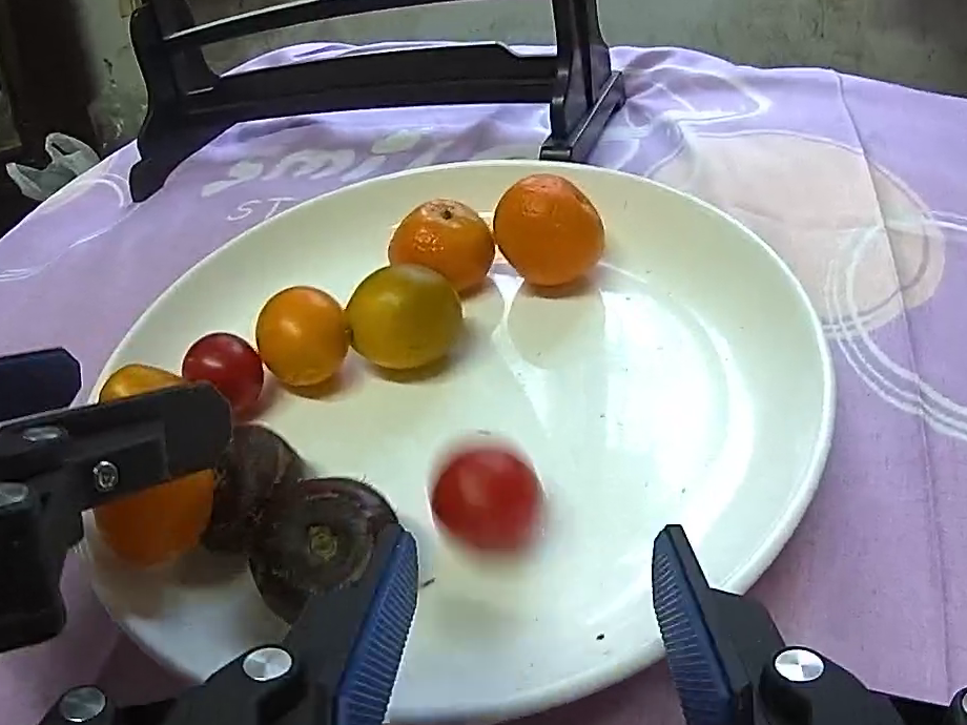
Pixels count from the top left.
to get centred horizontally in the frame, the dark wrinkled fruit located at (261,461) needs to go right.
If the robot picked up the white plate located at (670,390), it would carry it to the dark wrinkled fruit located at (261,461) by moving it to the left in the frame.
Along the image's vertical axis, the red tomato located at (489,499) is displaced from the white plate located at (670,390) in this direction: down.
To reach the white plate located at (670,390), the red tomato located at (489,499) would have to move horizontally in the image, toward the right.
